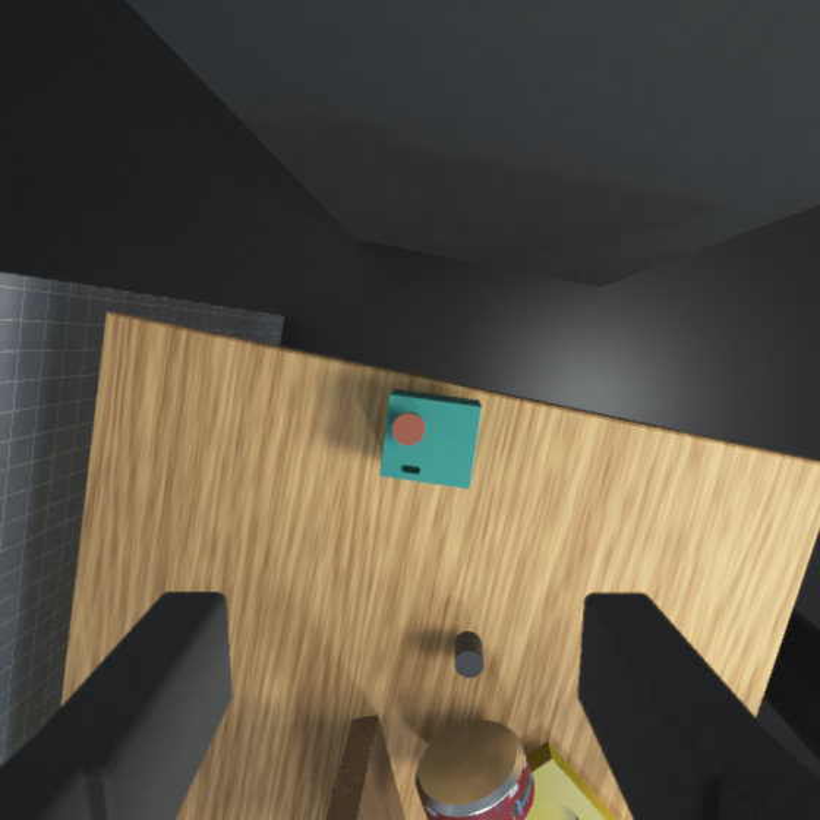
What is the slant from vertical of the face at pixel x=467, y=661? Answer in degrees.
About 89 degrees
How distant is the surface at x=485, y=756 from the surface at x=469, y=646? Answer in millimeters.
About 77 millimetres
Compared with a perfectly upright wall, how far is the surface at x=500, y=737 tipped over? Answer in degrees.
About 0 degrees
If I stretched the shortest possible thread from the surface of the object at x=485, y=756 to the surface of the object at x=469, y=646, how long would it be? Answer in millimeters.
About 51 millimetres
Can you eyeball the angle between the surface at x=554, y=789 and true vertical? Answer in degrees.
About 90 degrees
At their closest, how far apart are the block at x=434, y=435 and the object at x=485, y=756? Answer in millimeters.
About 198 millimetres
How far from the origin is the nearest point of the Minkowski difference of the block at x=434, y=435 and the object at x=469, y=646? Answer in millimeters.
About 130 millimetres
